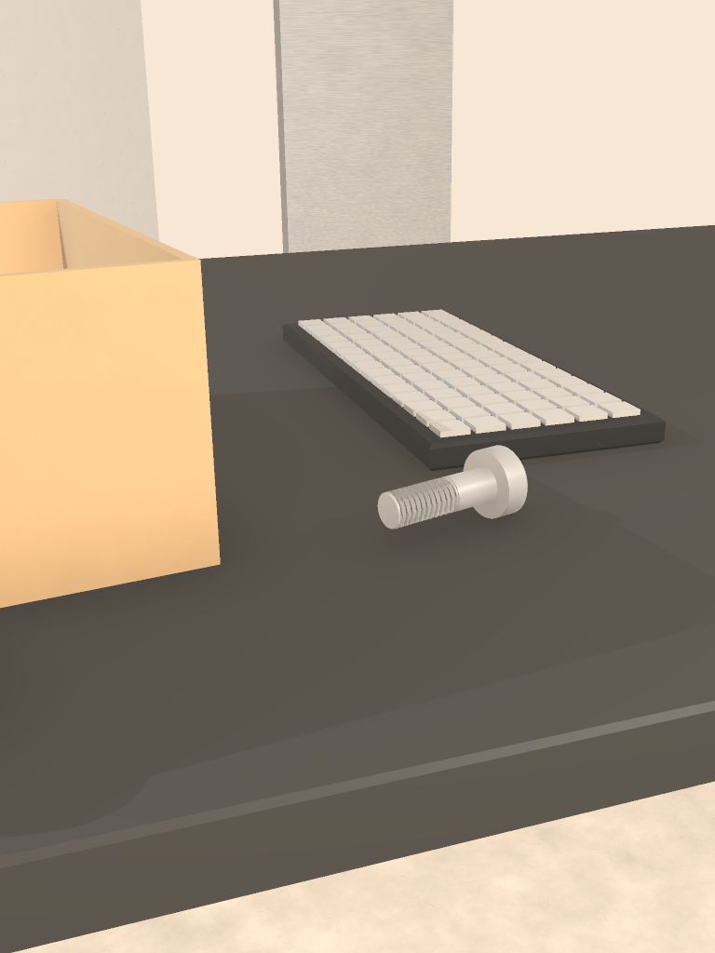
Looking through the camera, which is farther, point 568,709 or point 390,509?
point 390,509

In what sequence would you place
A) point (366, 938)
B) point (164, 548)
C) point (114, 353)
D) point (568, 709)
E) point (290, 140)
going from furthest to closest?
point (290, 140) > point (366, 938) > point (164, 548) > point (114, 353) > point (568, 709)

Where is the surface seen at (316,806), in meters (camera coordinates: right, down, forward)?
(-0.011, 0.089, 0.293)

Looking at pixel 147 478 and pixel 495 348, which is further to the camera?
pixel 495 348

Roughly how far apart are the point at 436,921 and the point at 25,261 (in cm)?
88.2

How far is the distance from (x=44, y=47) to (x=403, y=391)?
4.64m

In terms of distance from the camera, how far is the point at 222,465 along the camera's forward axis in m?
0.54

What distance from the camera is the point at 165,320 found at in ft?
1.28

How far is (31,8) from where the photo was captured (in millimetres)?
4558

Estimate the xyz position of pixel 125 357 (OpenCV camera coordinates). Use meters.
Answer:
(-0.083, -0.043, 0.390)

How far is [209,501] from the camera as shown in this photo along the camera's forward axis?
421mm

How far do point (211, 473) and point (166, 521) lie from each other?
2.5 cm

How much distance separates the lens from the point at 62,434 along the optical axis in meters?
0.39

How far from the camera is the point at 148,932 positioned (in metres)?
1.18

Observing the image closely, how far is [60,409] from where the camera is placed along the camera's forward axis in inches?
15.18

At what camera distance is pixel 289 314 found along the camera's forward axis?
35.24 inches

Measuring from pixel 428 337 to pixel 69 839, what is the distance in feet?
1.66
